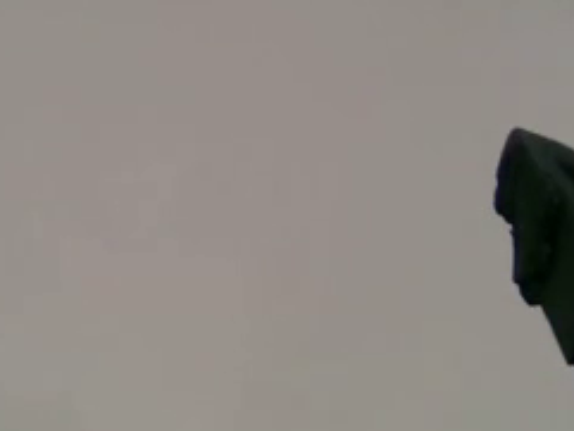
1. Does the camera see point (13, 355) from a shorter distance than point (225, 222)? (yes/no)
yes
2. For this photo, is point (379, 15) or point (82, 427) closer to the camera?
point (82, 427)
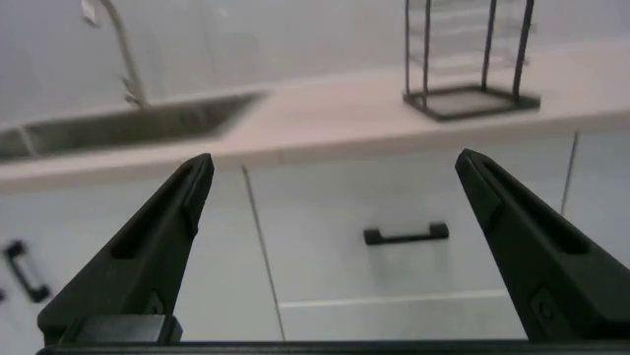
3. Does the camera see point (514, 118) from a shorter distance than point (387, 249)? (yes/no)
yes
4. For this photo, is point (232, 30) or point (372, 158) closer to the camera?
point (372, 158)
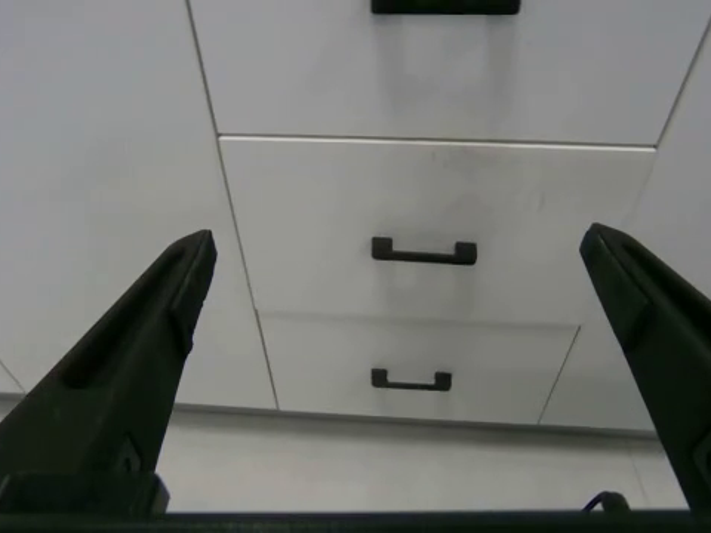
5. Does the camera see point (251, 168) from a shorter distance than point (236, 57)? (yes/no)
no
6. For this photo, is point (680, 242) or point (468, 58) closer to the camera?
point (468, 58)
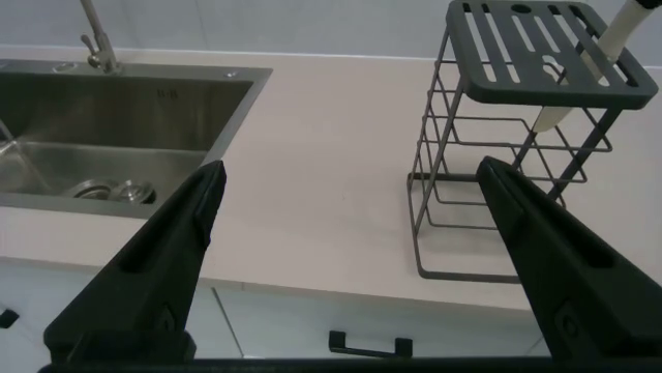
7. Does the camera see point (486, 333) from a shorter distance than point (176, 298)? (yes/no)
no
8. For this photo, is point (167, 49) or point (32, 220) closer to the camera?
point (32, 220)
